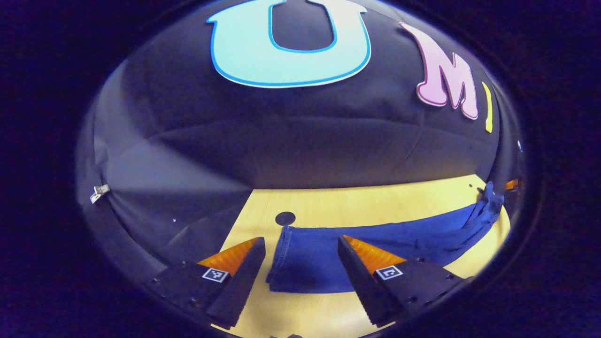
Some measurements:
Relative to the camera, point (416, 222) sits at a depth of 280 millimeters.
Relative to the camera, the cuffs at (286, 263) sits at a depth of 249 millimeters.
Of the table at (338, 206) and the jeans at (375, 241), the one nearer the lens is the jeans.
Ranking point (277, 216) and point (316, 112) by depth, the farther comes out as point (277, 216).
Of point (394, 109) and point (385, 266), the one sitting further away is point (394, 109).
The estimated depth of point (235, 184) from the camera is 430 millimeters.
